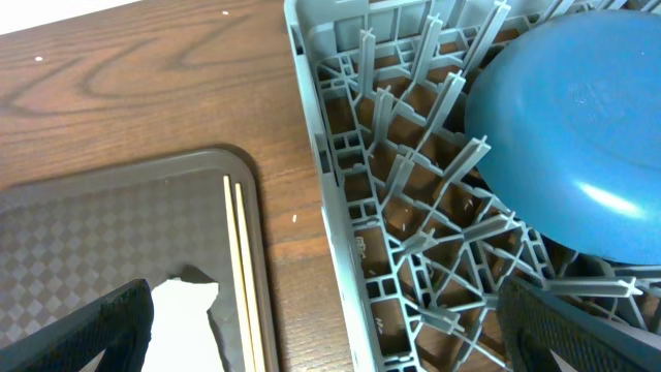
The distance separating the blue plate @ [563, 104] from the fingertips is 21.8 centimetres.
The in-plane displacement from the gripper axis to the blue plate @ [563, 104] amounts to 15.5 centimetres to the right and 2.8 centimetres up.
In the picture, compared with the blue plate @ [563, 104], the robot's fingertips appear lower.
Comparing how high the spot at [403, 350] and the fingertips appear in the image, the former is lower.
